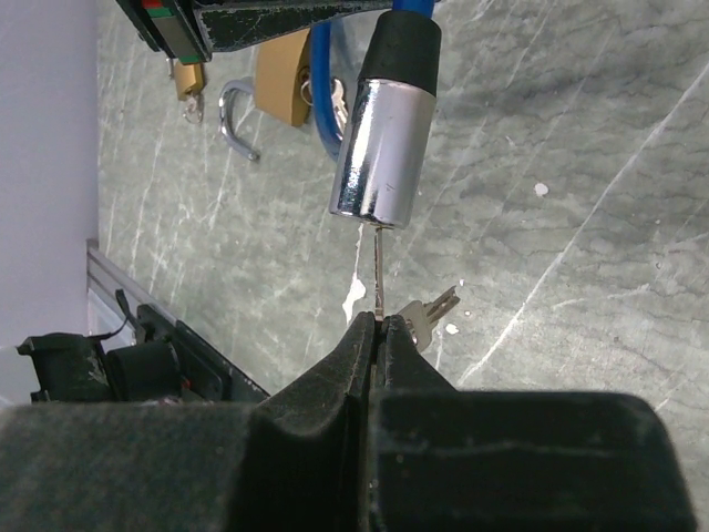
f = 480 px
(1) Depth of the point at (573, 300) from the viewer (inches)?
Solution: 8.7 in
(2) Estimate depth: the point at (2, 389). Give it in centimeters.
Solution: 40.5 cm
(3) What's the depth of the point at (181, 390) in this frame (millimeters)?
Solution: 524 mm
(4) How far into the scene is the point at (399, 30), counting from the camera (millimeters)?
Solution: 138 mm
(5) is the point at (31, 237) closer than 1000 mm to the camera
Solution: yep
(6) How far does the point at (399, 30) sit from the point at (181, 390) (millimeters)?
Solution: 475 mm
